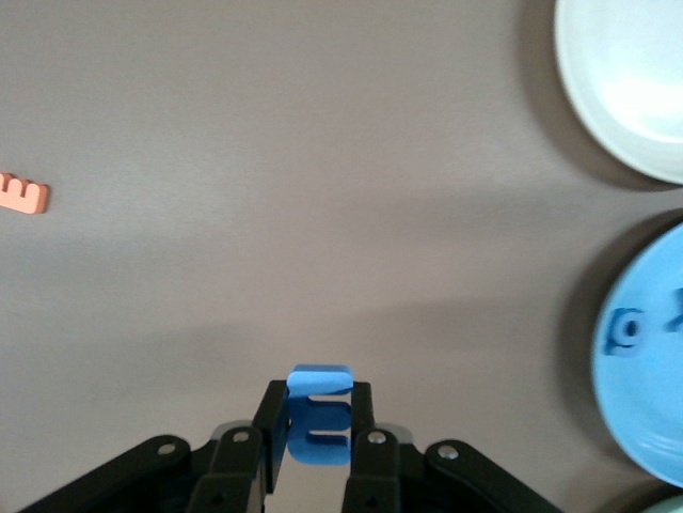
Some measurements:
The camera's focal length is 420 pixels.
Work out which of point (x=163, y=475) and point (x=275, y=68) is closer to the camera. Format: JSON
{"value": "point (x=163, y=475)"}

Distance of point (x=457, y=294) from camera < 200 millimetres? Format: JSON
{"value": false}

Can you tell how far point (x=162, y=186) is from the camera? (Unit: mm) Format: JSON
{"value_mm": 273}

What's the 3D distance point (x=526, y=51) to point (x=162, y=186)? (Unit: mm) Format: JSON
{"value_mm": 253}

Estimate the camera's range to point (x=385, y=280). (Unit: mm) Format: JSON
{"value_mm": 284}

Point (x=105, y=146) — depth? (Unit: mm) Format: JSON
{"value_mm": 269}

